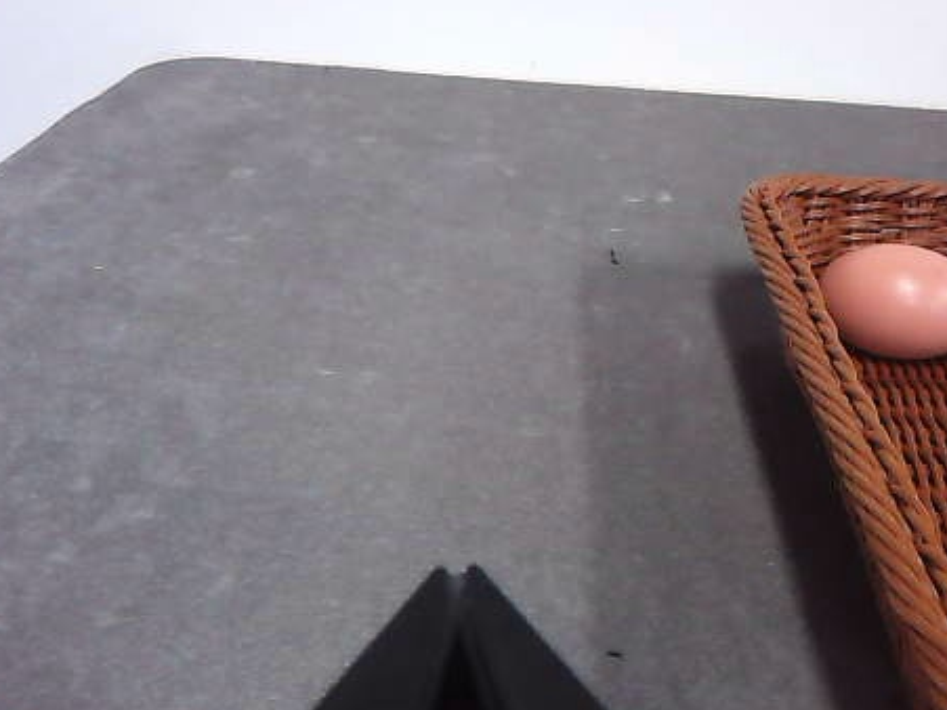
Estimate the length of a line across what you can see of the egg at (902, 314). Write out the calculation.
Physical size ≈ 4.4 cm
Opposite edges: (902, 244), (902, 358)
Size in the image = 358 − 244 = 114 px
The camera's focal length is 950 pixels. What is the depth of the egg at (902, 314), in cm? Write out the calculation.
Distance from the camera = focal length × physical size / size in the image = 950 × 4.4 / 114 = 36.7 cm
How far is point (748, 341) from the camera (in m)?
0.410
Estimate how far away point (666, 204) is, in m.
0.530
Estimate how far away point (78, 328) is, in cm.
39.8
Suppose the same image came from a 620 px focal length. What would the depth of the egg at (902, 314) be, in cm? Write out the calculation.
Distance from the camera = focal length × physical size / size in the image = 620 × 4.4 / 114 = 23.9 cm
